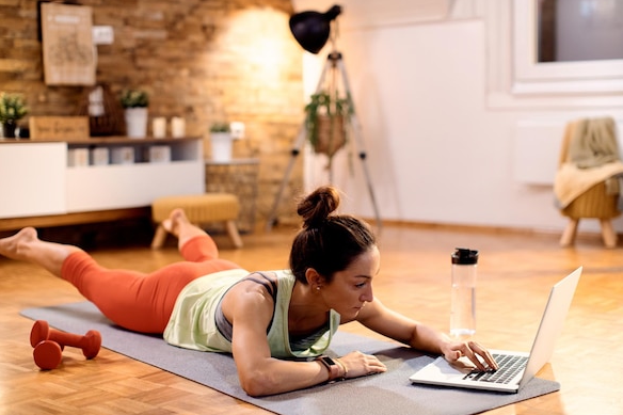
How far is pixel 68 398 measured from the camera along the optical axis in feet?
8.63

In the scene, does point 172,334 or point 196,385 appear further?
point 172,334

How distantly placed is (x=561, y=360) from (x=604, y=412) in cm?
57

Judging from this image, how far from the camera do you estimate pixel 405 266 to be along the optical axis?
16.5 feet

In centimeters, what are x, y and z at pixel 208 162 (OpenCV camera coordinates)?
(-68, -29, 640)

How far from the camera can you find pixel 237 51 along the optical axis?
23.0 ft

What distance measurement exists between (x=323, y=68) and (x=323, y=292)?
4.60 m

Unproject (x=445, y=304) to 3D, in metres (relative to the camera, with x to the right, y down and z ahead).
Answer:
(0.55, 0.40, 3.96)

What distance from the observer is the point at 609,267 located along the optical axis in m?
4.86

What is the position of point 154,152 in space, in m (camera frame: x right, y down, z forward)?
(-1.00, -0.35, 6.18)

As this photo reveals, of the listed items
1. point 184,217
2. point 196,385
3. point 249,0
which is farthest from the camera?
point 249,0

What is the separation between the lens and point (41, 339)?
10.1 feet

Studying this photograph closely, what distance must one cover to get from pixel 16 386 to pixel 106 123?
3.39 metres

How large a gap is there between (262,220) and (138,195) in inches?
59.5

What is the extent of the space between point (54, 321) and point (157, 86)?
3143 mm

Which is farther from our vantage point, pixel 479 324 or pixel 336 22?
pixel 336 22

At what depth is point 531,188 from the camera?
20.9 ft

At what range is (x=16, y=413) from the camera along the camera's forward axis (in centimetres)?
249

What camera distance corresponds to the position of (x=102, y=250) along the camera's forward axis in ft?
19.5

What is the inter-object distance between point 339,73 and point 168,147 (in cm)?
160

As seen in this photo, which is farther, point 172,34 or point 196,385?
point 172,34

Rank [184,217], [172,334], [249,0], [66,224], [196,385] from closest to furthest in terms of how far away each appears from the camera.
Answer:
[196,385] → [172,334] → [184,217] → [66,224] → [249,0]

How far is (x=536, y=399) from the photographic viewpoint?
2526 millimetres
